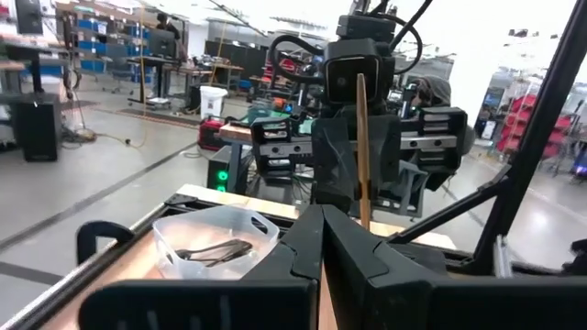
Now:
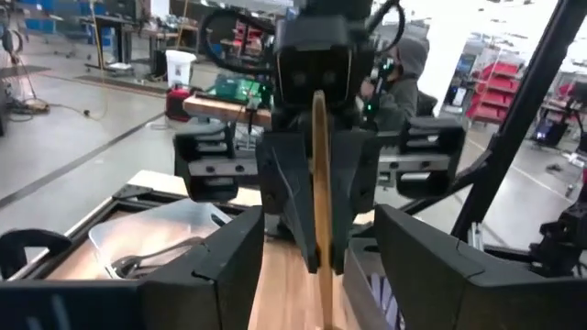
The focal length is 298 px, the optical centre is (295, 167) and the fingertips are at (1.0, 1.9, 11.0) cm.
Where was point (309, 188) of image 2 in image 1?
[351, 153]
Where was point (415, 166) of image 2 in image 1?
[431, 144]
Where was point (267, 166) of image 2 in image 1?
[319, 142]
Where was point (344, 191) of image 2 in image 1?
[376, 152]
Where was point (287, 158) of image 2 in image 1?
[335, 134]
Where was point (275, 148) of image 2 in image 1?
[326, 128]
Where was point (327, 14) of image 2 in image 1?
[360, 38]
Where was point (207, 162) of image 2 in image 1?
[273, 145]
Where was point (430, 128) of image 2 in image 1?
[440, 114]
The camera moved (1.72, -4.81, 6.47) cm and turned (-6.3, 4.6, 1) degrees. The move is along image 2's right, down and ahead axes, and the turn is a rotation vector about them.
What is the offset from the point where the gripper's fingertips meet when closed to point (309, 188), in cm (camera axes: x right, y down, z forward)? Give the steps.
In image 1: (351, 153)
Lens distortion: small
Corrected for the turn = (351, 153) rotated by (6.3, -4.6, -1) degrees = (326, 119)
Parallax in y = 119 - 188 = -69 px
Pixels from centre = 119 - 167 = -48 px
Depth = (focal length * move down - pixels from centre * move ahead) / parallax = (298 * (-4.81) - (-48) * 6.47) / (-69) = (-1433.38 - (-310.56)) / (-69) = -1122.82 / (-69) = 16.3 cm
Right of the camera = (x - centre x) * depth / focal length = (309 - 295) * 16.3 / 298 = 0.8 cm
Down from the camera = (y - centre y) * depth / focal length = (188 - 167) * 16.3 / 298 = 1.1 cm
From the fingertips = (right, down, depth) - fingertips = (0.8, 1.1, 16.3) - (1.0, 1.9, 11.0) = (-0.2, -0.8, 5.3) cm
Between the fingers? no
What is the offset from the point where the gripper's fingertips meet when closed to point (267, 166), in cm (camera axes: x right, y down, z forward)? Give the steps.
In image 1: (319, 142)
Lens distortion: small
Corrected for the turn = (319, 142) rotated by (6.3, -4.6, -1) degrees = (294, 108)
Parallax in y = 108 - 166 = -58 px
Pixels from centre = 108 - 167 = -59 px
Depth = (focal length * move down - pixels from centre * move ahead) / parallax = (298 * (-4.81) - (-59) * 6.47) / (-58) = (-1433.38 - (-381.73)) / (-58) = -1051.65 / (-58) = 18.1 cm
Right of the camera = (x - centre x) * depth / focal length = (267 - 295) * 18.1 / 298 = -1.7 cm
Down from the camera = (y - centre y) * depth / focal length = (166 - 167) * 18.1 / 298 = -0.1 cm
From the fingertips = (right, down, depth) - fingertips = (-1.7, -0.1, 18.1) - (1.0, 1.9, 11.0) = (-2.7, -2.0, 7.1) cm
Between the fingers? no
